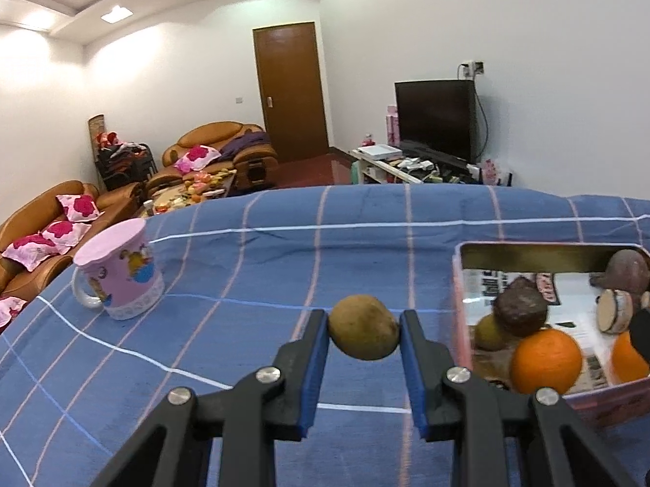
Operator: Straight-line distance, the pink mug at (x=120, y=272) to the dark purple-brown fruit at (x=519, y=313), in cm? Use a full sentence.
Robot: The distance separating the pink mug at (x=120, y=272) and the dark purple-brown fruit at (x=519, y=313) is roughly 35.1 centimetres.
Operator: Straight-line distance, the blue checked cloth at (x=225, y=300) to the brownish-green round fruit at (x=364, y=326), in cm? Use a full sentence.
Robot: The distance separating the blue checked cloth at (x=225, y=300) and the brownish-green round fruit at (x=364, y=326) is roughly 21.2 centimetres.
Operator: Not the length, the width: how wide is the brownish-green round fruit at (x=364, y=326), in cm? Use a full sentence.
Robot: The brownish-green round fruit at (x=364, y=326) measures 2.9 centimetres across.
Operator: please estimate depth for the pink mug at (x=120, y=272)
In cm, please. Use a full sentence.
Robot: Seen from the camera, the pink mug at (x=120, y=272) lies at a depth of 23.0 centimetres.
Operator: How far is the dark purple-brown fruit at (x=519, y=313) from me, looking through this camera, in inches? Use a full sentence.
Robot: The distance from the camera to the dark purple-brown fruit at (x=519, y=313) is 6.4 inches.
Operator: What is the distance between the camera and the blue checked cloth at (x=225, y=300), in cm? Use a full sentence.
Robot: The camera sees the blue checked cloth at (x=225, y=300) at a depth of 26.8 centimetres.
